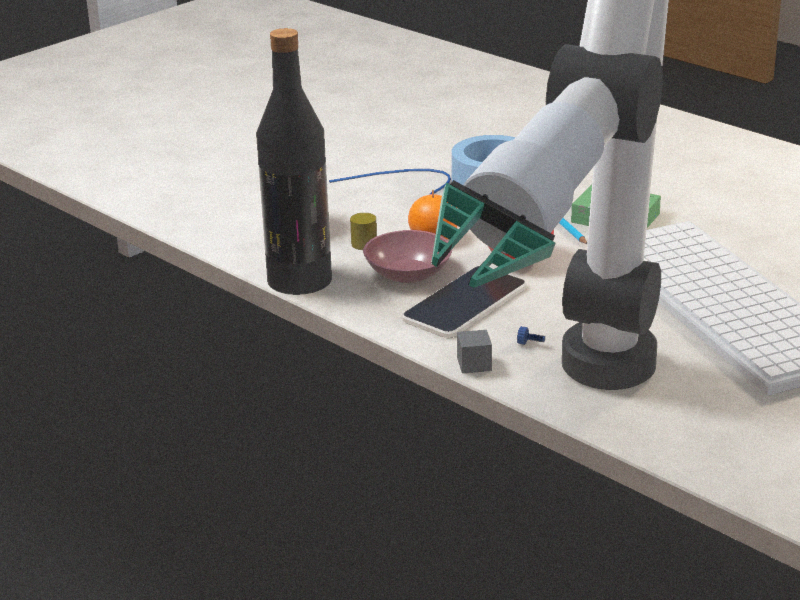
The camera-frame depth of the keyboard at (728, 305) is 1.70 m.
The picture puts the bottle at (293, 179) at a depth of 1.71 m.
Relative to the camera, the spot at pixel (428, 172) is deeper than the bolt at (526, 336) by 0.41 m.
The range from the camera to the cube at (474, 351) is 1.61 m.
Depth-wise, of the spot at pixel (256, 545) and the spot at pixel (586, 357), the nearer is the spot at pixel (586, 357).
